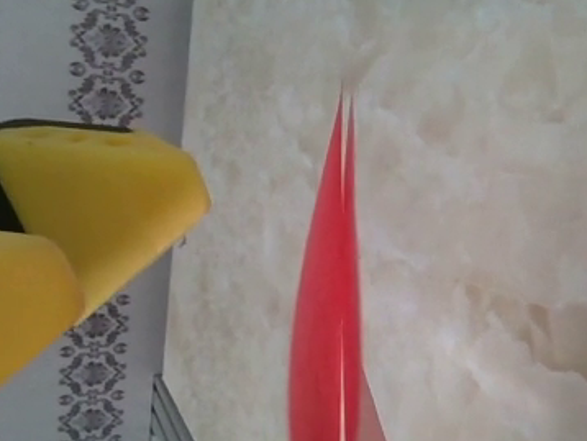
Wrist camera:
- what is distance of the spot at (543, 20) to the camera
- about 21.9 cm
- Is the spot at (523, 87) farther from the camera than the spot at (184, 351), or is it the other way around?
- the spot at (184, 351)
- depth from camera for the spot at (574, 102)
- about 20.6 cm
